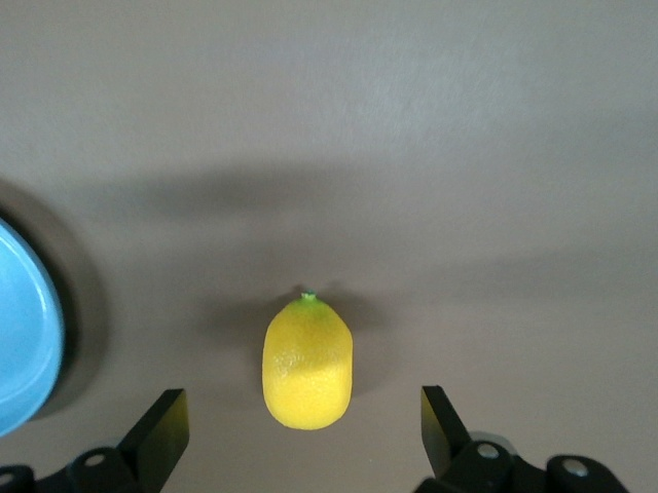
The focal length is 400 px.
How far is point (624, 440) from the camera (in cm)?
31.5
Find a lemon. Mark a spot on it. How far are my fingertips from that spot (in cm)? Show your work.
Where the fingertips would meet: at (305, 392), depth ~ 16.4 cm
Lemon: at (307, 362), depth ~ 23.5 cm
Forward = object depth - fingertip depth = 23.5 - 16.4 = 7.1 cm
Right of the fingertips ~ -0.3 cm
Down from the fingertips ~ 0.8 cm
Straight-line distance = sqrt(forward**2 + right**2 + down**2) = sqrt(7.1**2 + (-0.3)**2 + 0.8**2) = 7.2 cm
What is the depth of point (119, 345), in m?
0.294
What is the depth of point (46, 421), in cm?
31.2
